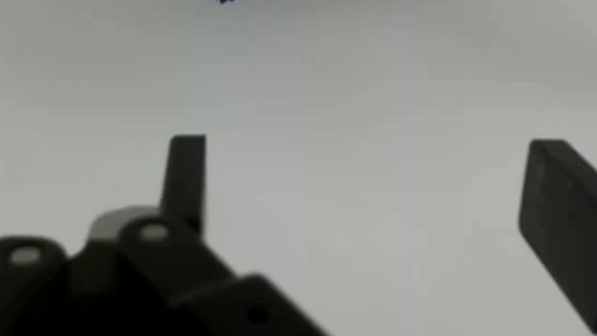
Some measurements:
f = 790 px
- camera depth of pixel x=161, y=79 (centimeters): 30.4
- camera depth of pixel x=513, y=175 (centimeters): 34.2
- camera depth of pixel x=143, y=182 (centimeters): 34.5
- camera depth of pixel x=548, y=125 (centimeters): 32.1
- camera depth of pixel x=177, y=300 (centimeters): 10.1
- camera depth of pixel x=579, y=168 (centimeters): 15.2
